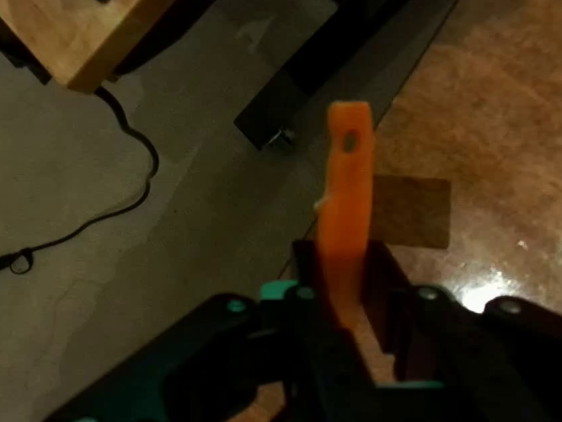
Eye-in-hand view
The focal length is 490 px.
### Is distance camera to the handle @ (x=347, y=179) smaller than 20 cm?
Yep

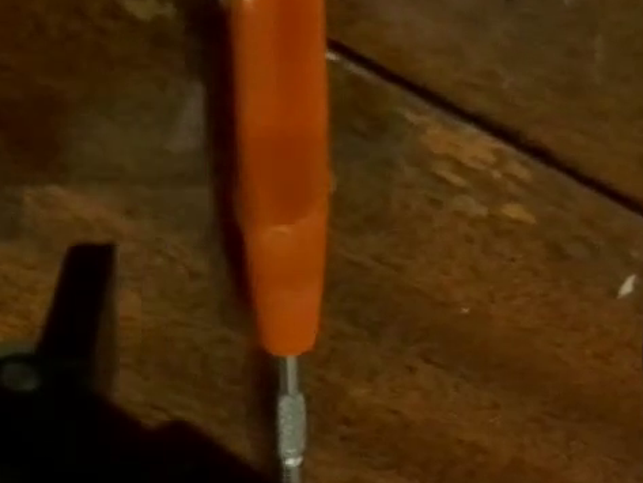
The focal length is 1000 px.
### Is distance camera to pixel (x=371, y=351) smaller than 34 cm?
Yep

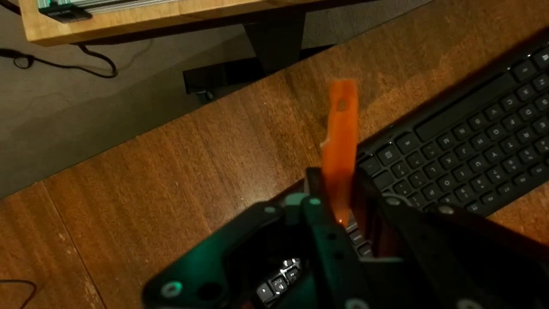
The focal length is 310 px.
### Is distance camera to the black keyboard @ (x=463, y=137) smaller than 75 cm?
Yep

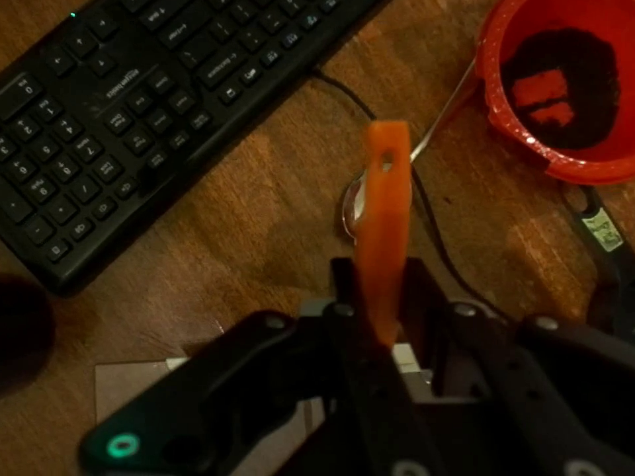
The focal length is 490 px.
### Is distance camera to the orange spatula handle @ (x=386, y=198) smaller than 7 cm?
Nope

